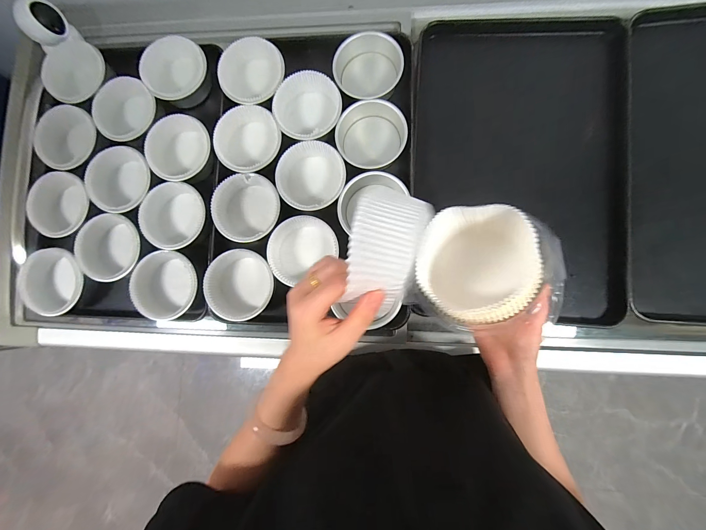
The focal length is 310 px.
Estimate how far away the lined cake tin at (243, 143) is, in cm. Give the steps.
Opposite edges: (212, 139), (281, 139)
Real size ≈ 14.8 cm
Apparent size = 281 − 212 = 69 px
Distance from the camera = focal length × real size ÷ apparent size = 310 × 14.8 ÷ 69 = 66.5 cm
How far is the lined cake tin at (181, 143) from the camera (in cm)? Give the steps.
Opposite edges: (177, 113), (177, 181)
Real size ≈ 15.1 cm
Apparent size = 181 − 113 = 68 px
Distance from the camera = focal length × real size ÷ apparent size = 310 × 15.1 ÷ 68 = 68.8 cm
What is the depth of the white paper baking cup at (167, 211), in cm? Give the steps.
Opposite edges: (137, 215), (206, 215)
Real size ≈ 14.6 cm
Apparent size = 206 − 137 = 69 px
Distance from the camera = focal length × real size ÷ apparent size = 310 × 14.6 ÷ 69 = 65.6 cm
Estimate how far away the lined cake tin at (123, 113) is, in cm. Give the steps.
Opposite edges: (124, 76), (124, 141)
Real size ≈ 14.5 cm
Apparent size = 141 − 76 = 65 px
Distance from the camera = focal length × real size ÷ apparent size = 310 × 14.5 ÷ 65 = 69.2 cm
